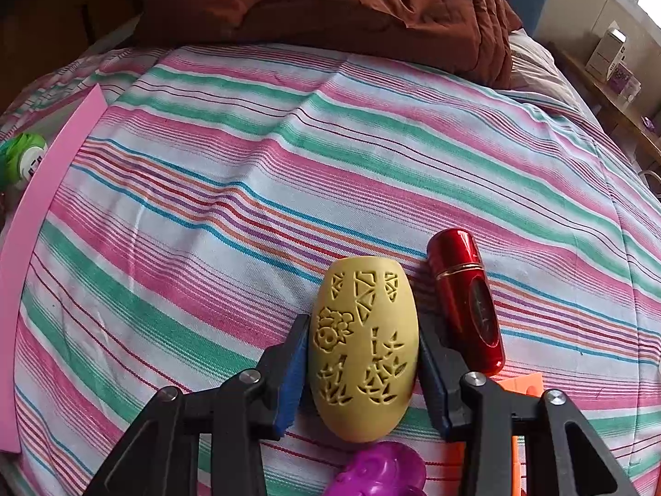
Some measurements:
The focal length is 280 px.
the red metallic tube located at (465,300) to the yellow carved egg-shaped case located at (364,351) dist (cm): 5.1
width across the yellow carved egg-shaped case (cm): 4.1
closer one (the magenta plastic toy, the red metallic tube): magenta plastic toy
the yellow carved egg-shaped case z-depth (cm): 9.3
